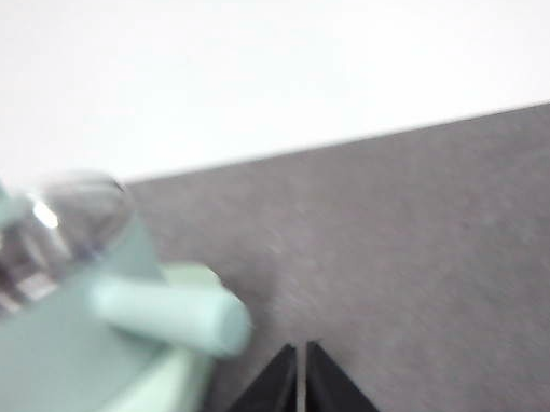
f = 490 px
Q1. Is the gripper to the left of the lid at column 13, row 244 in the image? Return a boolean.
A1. False

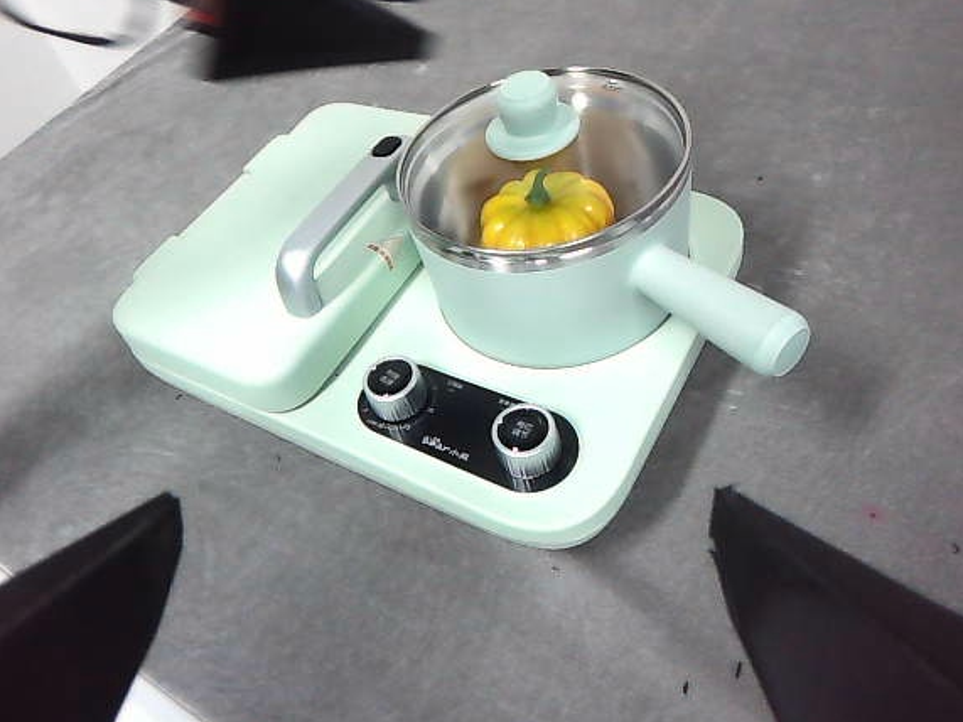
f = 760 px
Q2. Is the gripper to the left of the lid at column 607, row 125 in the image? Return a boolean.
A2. True

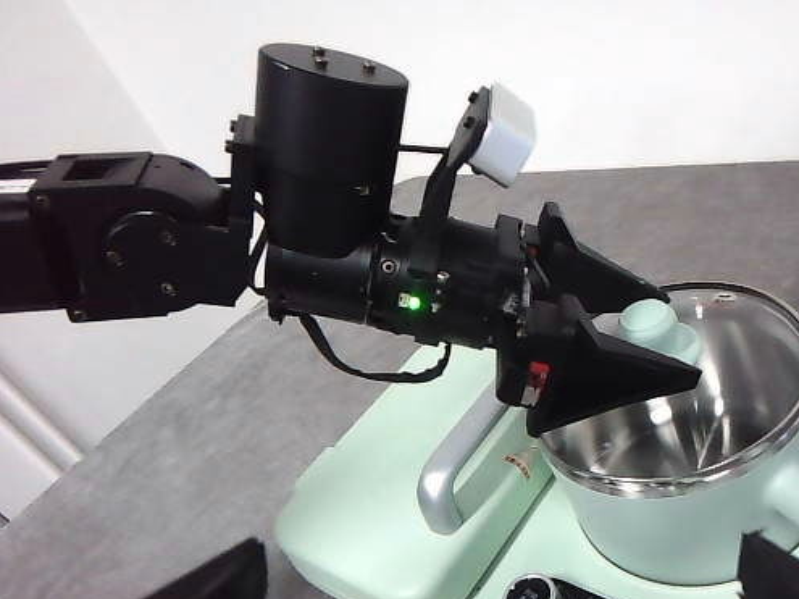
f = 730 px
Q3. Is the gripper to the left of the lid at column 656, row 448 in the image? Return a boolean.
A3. True

